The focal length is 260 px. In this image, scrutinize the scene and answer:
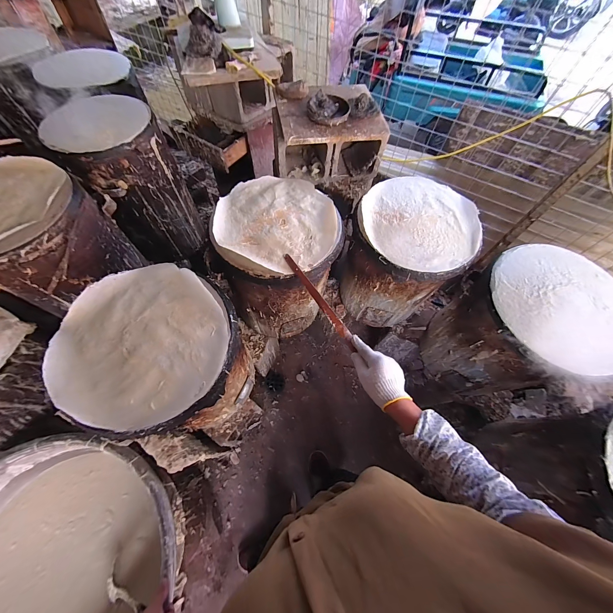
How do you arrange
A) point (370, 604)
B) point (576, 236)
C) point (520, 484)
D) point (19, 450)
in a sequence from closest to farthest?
point (370, 604) < point (19, 450) < point (520, 484) < point (576, 236)

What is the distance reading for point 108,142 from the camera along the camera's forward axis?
89.0cm

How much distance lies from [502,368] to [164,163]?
1424mm

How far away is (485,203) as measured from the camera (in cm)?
126.3

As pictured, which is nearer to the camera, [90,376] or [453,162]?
[90,376]

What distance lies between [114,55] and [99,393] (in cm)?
149.9

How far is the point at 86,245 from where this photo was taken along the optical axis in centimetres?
81.3

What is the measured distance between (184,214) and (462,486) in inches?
54.67

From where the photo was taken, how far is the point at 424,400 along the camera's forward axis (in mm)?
1260

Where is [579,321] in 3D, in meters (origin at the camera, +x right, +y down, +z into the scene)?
(0.691, 0.037, 0.652)

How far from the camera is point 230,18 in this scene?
967 millimetres

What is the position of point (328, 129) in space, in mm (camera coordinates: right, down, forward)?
(69, -563, 818)

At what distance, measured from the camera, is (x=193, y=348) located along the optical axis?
56.6 cm

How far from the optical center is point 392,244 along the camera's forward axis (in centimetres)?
74.5

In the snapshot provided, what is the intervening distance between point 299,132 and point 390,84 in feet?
5.493

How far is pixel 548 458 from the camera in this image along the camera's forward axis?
0.665 metres

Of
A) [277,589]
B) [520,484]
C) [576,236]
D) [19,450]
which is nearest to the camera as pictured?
[277,589]

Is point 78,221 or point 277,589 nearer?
point 277,589

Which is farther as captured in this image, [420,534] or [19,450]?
[19,450]

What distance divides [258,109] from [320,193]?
0.684 meters

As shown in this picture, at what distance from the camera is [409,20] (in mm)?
1680

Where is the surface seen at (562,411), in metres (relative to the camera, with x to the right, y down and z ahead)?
(1.118, 0.458, 1.126)

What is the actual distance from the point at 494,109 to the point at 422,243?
71.9 centimetres
